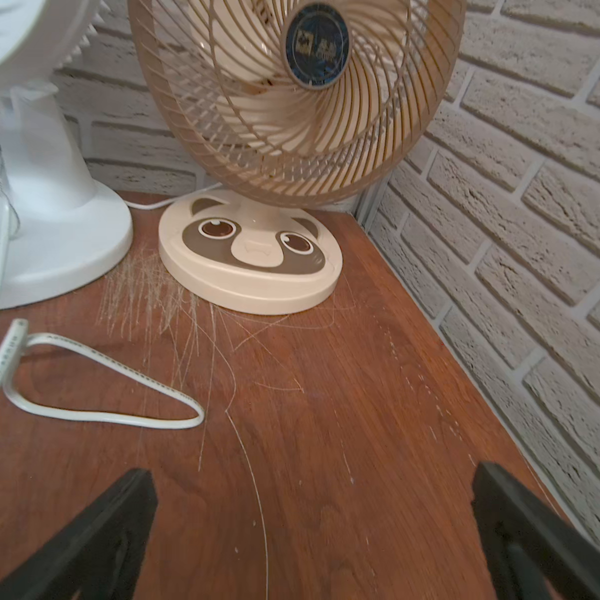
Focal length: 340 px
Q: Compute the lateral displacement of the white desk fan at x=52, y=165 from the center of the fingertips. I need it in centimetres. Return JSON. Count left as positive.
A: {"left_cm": 24.2}
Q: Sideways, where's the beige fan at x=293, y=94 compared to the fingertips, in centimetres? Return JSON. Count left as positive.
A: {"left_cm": 2.4}
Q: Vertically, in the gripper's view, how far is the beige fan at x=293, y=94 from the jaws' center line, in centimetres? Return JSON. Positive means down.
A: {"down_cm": -10.3}
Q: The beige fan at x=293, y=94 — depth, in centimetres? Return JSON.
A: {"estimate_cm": 26.5}
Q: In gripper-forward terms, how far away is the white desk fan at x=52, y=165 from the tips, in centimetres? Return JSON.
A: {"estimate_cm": 25.3}
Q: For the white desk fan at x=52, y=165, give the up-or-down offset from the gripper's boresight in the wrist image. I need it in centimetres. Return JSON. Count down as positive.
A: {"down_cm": -5.2}
